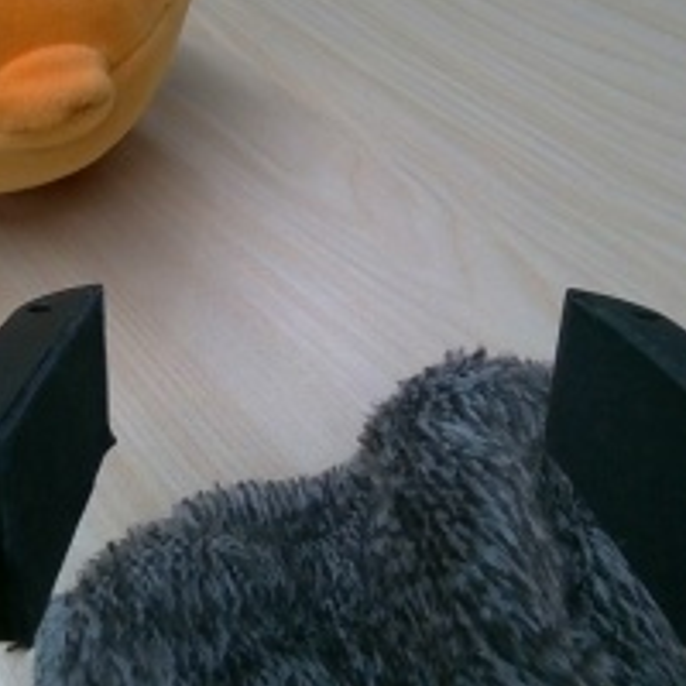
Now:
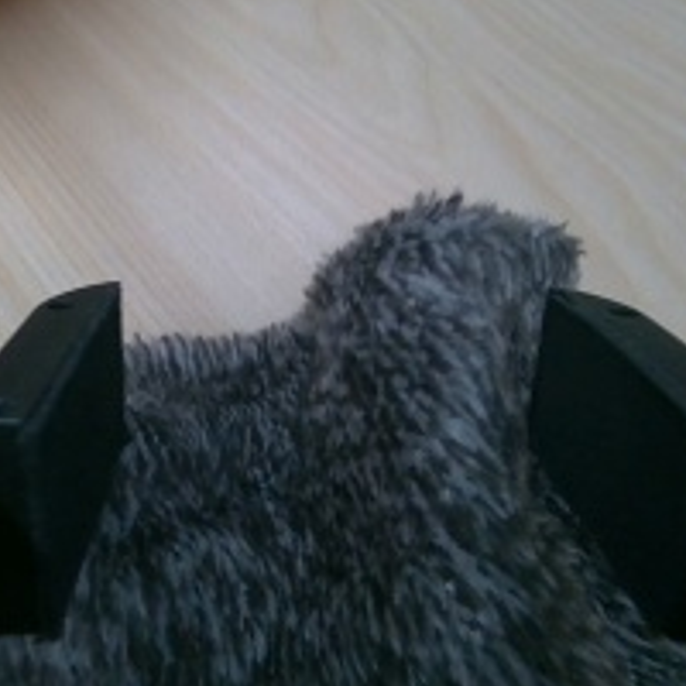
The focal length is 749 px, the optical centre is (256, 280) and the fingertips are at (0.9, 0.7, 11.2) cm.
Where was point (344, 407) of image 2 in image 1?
[398, 540]
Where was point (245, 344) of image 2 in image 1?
[310, 486]
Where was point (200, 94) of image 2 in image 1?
[255, 260]
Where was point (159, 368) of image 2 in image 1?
[238, 512]
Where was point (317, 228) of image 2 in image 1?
[366, 374]
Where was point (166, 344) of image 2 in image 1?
[242, 490]
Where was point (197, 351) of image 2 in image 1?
[269, 494]
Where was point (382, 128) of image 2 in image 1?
[416, 279]
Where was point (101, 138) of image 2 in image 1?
[172, 305]
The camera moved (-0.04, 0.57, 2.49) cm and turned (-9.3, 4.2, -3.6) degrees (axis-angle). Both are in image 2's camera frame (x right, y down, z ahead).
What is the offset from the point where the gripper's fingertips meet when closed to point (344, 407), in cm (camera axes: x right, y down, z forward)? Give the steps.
Same point in image 1: (398, 540)
Lens distortion: small
With the camera's turn undone = (398, 540) rotated by (9.3, -4.2, 3.6) degrees = (325, 414)
Parallax in x = 325 - 344 = -19 px
Pixels from centre = 325 - 256 = 69 px
Depth = (focal length * move right - pixels from centre * move ahead) / parallax = (749 * (-0.04) - 69 * 2.49) / (-19) = (-29.96 - 171.81) / (-19) = -201.77 / (-19) = 10.6 cm
Right of the camera = (x - centre x) * depth / focal length = (344 - 256) * 10.6 / 749 = 1.2 cm
Down from the camera = (y - centre y) * depth / focal length = (407 - 280) * 10.6 / 749 = 1.8 cm
Offset = (right, down, depth) - fingertips = (1.2, 1.8, 10.6) - (0.9, 0.7, 11.2) = (0.3, 1.1, -0.6) cm
Is that point where the fingertips would close? yes
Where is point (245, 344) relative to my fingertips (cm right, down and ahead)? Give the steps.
Same point in image 1: (310, 486)
Lens distortion: small
With the camera's turn undone = (310, 486) rotated by (9.3, -4.2, 3.6) degrees = (245, 361)
Parallax in y = 361 - 344 = 17 px
Pixels from centre = 361 - 280 = 81 px
Depth = (focal length * move down - pixels from centre * move ahead) / parallax = (749 * 0.57 - 81 * 2.49) / 17 = (426.93 - 201.69) / 17 = 225.24 / 17 = 13.2 cm
Right of the camera = (x - centre x) * depth / focal length = (245 - 256) * 13.2 / 749 = -0.2 cm
Down from the camera = (y - centre y) * depth / focal length = (344 - 280) * 13.2 / 749 = 1.1 cm
Offset = (right, down, depth) - fingertips = (-0.2, 1.1, 13.2) - (0.9, 0.7, 11.2) = (-1.1, 0.4, 2.0) cm
Is that point where the fingertips would close? no
